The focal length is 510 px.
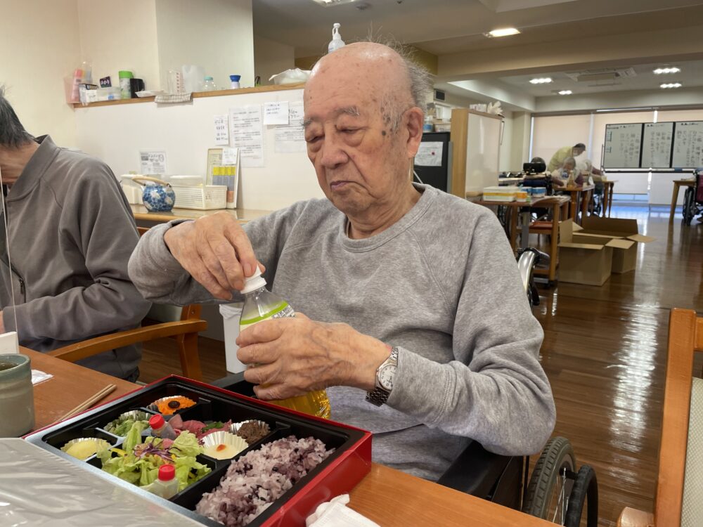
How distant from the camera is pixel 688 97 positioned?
13094 mm

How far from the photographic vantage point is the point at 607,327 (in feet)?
12.1

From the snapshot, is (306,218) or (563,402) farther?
(563,402)

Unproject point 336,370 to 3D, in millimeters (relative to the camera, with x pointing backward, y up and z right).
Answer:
(-709, -149, -21)

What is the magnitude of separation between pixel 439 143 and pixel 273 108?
141 centimetres

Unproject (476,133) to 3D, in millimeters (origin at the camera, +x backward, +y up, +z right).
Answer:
(-4059, 1041, 996)

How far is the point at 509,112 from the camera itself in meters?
15.2

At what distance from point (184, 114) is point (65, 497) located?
129 inches

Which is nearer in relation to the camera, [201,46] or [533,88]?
[201,46]

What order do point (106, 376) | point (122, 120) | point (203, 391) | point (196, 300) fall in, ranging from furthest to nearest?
point (122, 120) → point (196, 300) → point (106, 376) → point (203, 391)

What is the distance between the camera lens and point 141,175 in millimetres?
3404

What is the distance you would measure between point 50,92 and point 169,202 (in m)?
1.85

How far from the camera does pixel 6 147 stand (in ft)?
4.56

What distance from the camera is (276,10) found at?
19.4 feet

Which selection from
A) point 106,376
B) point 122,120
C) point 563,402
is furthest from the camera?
point 122,120

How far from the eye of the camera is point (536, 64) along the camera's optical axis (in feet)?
26.7

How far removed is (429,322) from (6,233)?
3.31ft

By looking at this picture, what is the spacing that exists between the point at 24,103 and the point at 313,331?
4.11 m

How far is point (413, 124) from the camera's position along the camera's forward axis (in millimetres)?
1047

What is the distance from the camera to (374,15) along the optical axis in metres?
6.30

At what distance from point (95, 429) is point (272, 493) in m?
0.28

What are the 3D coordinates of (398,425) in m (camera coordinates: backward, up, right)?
(-0.94, -0.30, 0.09)

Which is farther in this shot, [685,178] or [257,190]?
[685,178]
